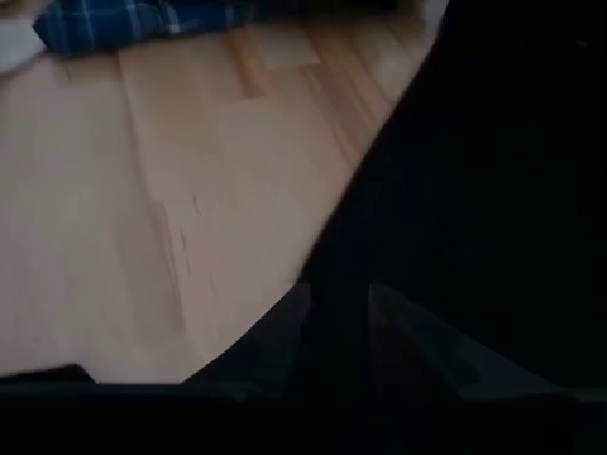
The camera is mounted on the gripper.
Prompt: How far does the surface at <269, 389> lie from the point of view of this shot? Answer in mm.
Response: Close to 56 mm.

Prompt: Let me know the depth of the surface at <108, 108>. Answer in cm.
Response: Around 24 cm.

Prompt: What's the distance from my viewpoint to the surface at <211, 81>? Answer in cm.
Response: 27 cm.

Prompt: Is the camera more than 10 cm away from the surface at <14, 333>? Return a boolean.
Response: True

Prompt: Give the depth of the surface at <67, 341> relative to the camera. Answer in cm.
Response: 17 cm, roughly.

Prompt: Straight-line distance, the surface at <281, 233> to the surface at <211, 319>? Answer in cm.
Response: Best guess: 6 cm.

